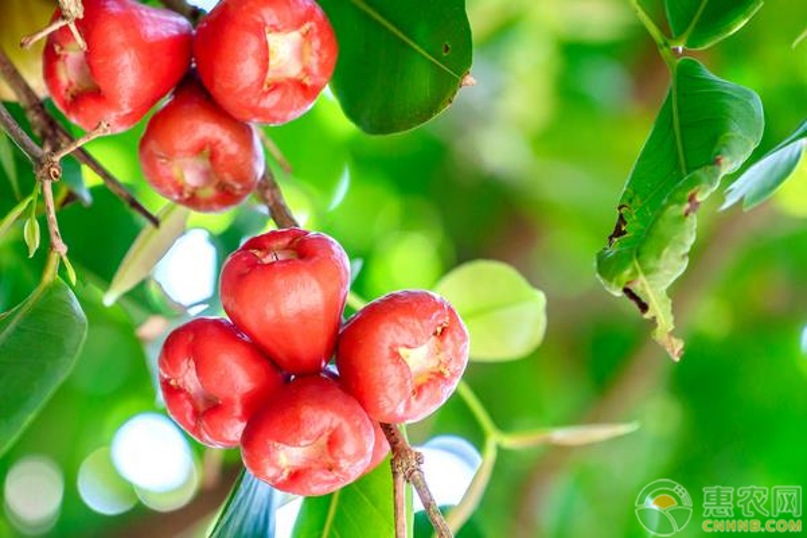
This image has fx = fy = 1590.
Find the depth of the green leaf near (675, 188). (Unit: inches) That's 20.3 inches.
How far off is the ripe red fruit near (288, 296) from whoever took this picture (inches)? Estimated at 21.7 inches.
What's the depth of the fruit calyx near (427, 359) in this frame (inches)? The depth is 22.0 inches.
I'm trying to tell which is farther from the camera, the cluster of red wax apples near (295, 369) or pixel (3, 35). Pixel (3, 35), I'd say.
